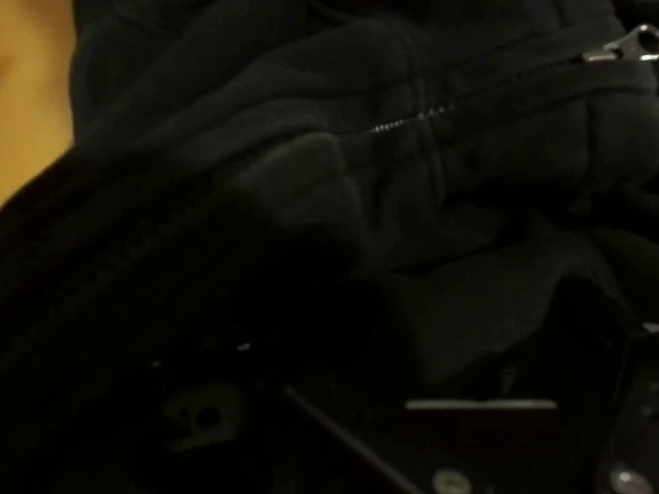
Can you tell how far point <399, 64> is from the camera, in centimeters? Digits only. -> 14.9
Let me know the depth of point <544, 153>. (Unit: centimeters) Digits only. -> 15.4
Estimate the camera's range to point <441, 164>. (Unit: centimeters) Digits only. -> 15.6
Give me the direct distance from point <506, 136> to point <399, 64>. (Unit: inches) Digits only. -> 1.5
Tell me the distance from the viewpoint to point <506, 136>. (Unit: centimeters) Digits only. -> 15.2
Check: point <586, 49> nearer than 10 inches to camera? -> Yep.
